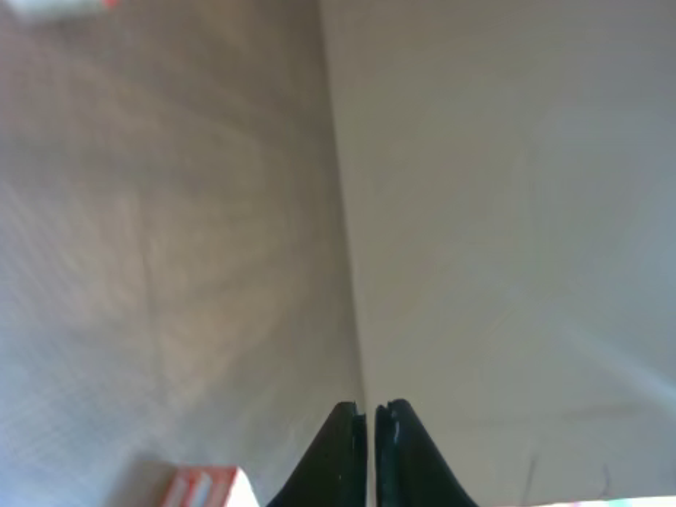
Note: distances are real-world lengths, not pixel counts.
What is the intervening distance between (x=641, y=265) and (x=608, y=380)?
158 millimetres

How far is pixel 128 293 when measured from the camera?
19.1cm

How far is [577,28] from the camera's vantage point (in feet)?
1.84

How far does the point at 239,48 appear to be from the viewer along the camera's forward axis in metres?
0.33

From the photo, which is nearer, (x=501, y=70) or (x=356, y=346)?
(x=501, y=70)

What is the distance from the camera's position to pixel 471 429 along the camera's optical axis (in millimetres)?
644

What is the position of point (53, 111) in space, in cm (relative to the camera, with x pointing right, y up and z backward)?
(-9.3, 4.7, -16.3)

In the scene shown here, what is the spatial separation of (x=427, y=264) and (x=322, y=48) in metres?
0.32

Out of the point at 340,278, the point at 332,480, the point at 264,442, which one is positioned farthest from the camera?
the point at 340,278

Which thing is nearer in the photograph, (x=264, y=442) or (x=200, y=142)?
(x=200, y=142)

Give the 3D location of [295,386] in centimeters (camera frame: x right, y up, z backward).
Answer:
(-3.4, -10.7, -38.1)

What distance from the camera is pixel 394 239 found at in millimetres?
646

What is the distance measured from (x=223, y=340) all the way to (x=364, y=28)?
1.666 feet

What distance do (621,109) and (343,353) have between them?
1.496 feet

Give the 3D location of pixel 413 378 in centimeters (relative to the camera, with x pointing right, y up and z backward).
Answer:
(10.6, -17.5, -65.8)

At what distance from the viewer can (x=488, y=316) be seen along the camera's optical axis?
0.62 m

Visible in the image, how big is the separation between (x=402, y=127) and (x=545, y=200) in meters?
0.21

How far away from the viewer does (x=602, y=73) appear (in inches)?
22.04

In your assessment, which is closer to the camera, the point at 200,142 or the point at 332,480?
the point at 332,480

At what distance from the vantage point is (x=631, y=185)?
0.56m

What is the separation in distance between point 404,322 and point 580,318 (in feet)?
0.77

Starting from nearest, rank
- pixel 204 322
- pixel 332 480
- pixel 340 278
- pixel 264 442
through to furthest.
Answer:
pixel 332 480, pixel 204 322, pixel 264 442, pixel 340 278

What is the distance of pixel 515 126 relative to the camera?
59.0cm
